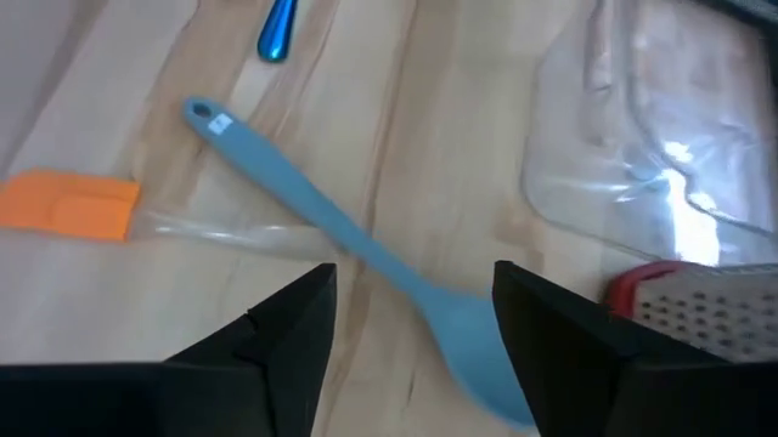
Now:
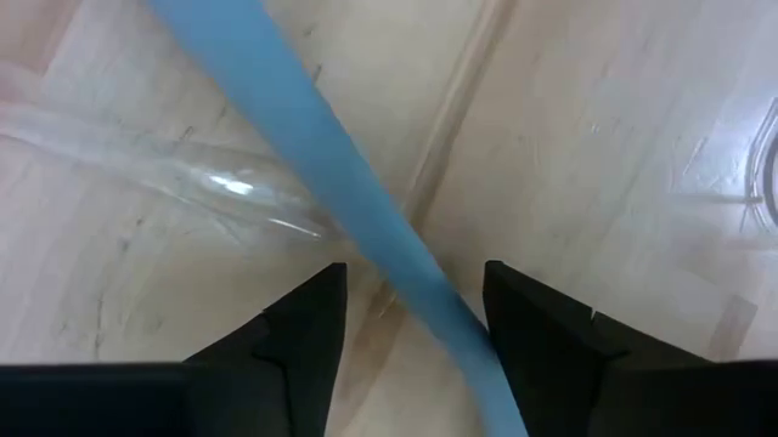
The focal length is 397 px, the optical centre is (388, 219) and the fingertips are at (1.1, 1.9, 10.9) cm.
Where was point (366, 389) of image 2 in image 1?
[360, 329]
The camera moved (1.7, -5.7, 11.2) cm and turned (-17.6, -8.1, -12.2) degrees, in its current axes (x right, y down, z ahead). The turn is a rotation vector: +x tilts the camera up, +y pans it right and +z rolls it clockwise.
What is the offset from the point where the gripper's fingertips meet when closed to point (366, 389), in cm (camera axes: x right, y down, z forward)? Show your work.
Match in image 1: (360, 329)
Lens distortion: small
Corrected for the turn = (360, 329) rotated by (17.6, 8.1, 12.2) degrees = (407, 203)
Parallax in y = 203 − 389 = -186 px
Pixels from centre = 203 − 219 = -16 px
Depth = (focal length × move down − pixels from centre × move ahead) ÷ parallax = (397 × (-5.7) − (-16) × 11.2) ÷ (-186) = (-2262.9 − (-179.2)) ÷ (-186) = -2083.7 ÷ (-186) = 11.2 cm
Right of the camera = (x − centre x) × depth ÷ focal length = (366 − 388) × 11.2 ÷ 397 = -0.6 cm
Down from the camera = (y − centre y) × depth ÷ focal length = (389 − 219) × 11.2 ÷ 397 = 4.8 cm
From the fingertips = (right, down, depth) − fingertips = (-0.6, 4.8, 11.2) − (1.1, 1.9, 10.9) = (-1.7, 2.9, 0.3) cm
Would the fingertips close on that exact spot? no
